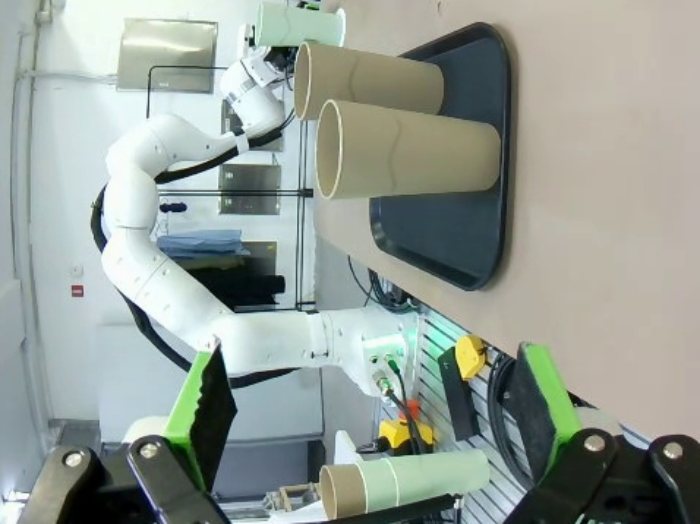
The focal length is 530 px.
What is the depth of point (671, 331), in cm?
29.0
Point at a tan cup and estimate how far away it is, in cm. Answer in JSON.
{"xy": [330, 72], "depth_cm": 55.2}
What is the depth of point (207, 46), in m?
4.21
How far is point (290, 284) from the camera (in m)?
4.45
